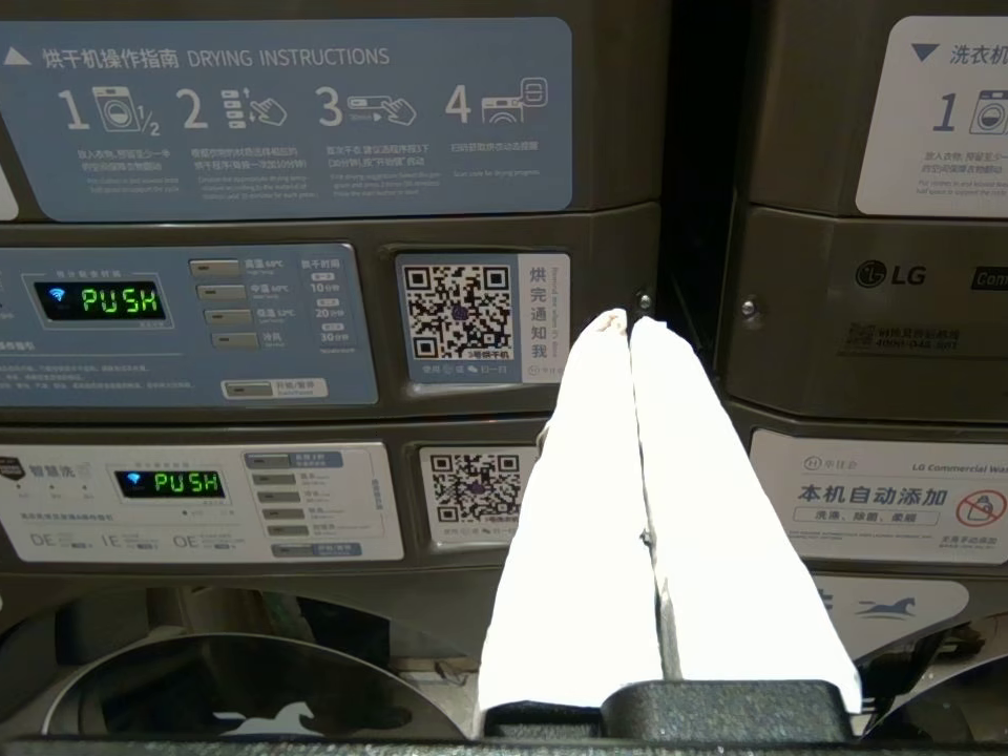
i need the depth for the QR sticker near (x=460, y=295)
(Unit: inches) 16.1 inches
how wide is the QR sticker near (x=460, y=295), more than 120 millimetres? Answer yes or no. No
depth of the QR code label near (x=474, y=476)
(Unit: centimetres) 47.7 centimetres
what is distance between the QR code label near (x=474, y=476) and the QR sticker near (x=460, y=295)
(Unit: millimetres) 135 millimetres
